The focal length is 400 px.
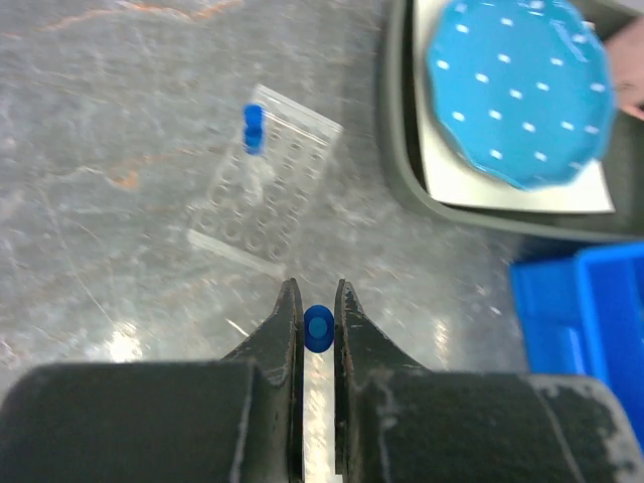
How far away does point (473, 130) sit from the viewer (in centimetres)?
34.8

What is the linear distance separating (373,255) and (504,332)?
157 mm

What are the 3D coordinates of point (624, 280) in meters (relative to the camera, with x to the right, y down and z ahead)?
(0.282, 0.035, 0.371)

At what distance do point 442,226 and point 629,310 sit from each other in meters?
0.192

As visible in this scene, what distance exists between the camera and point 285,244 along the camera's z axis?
333mm

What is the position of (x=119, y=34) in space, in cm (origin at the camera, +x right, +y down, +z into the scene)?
(-16.8, -16.9, 31.5)

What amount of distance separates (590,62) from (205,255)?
15.89 inches

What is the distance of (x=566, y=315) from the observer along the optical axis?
0.337 metres

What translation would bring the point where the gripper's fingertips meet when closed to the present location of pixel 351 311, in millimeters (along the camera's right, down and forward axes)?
(8, 1, -37)

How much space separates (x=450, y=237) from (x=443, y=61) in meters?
0.160

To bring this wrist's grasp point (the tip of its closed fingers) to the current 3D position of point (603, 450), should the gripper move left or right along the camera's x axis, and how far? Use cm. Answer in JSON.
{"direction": "right", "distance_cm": 2.3}

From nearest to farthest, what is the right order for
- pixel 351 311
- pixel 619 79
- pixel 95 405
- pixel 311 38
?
1. pixel 95 405
2. pixel 351 311
3. pixel 311 38
4. pixel 619 79

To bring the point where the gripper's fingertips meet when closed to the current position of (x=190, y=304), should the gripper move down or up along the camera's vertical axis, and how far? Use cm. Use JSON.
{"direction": "down", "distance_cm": 2.9}

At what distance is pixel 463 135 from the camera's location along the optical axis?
34.5 cm

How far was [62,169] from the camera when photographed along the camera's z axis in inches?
11.44

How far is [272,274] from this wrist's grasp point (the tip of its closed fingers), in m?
0.183

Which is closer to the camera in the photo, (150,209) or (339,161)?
(150,209)

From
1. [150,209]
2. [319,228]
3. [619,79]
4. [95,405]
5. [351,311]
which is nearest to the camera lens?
[95,405]

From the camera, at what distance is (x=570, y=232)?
0.346m

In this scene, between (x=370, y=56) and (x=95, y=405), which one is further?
(x=370, y=56)

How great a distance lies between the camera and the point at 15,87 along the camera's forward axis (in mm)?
289

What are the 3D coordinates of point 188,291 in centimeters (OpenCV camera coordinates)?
(-10.8, 3.7, 30.6)

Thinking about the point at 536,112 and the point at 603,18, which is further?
the point at 603,18

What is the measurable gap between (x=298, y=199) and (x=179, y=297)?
0.410 feet

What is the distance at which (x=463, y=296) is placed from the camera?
14.90 inches

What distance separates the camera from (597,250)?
323 millimetres

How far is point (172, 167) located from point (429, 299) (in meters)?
0.251
